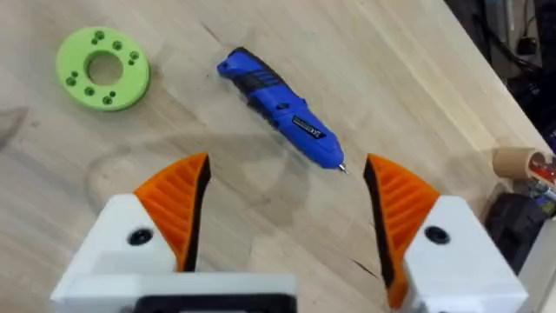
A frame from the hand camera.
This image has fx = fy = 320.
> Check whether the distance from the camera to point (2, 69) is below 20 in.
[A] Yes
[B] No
A
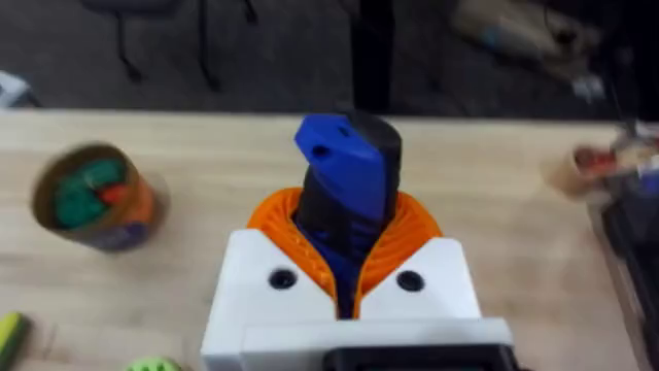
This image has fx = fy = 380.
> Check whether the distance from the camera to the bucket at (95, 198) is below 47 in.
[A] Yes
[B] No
A
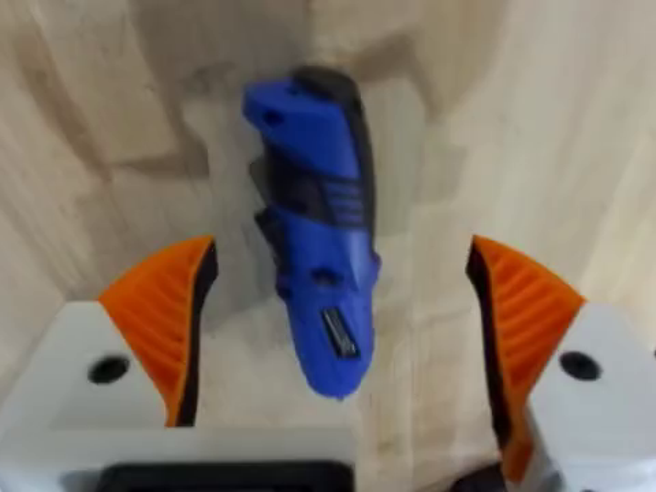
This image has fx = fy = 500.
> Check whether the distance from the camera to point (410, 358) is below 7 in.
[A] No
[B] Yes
A
